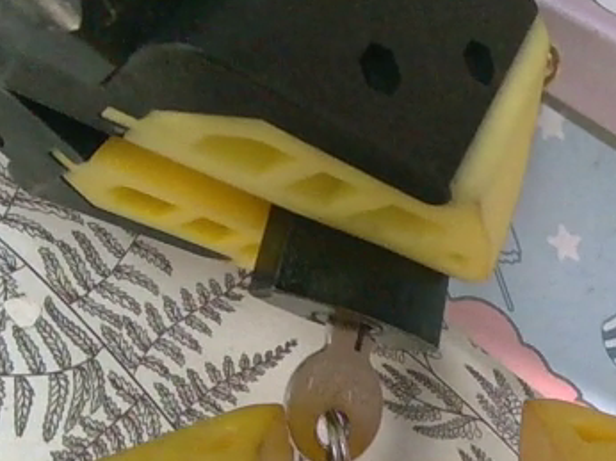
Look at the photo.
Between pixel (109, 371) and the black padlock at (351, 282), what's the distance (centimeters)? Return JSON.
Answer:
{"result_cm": 7.0}
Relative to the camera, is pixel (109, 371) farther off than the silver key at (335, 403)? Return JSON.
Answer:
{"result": true}
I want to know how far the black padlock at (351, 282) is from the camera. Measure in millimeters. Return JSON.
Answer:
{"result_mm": 101}
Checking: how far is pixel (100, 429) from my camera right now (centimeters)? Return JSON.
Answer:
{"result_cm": 14.3}
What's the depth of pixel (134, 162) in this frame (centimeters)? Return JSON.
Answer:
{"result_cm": 9.4}
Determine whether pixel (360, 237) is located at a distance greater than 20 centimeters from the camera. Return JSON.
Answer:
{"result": false}
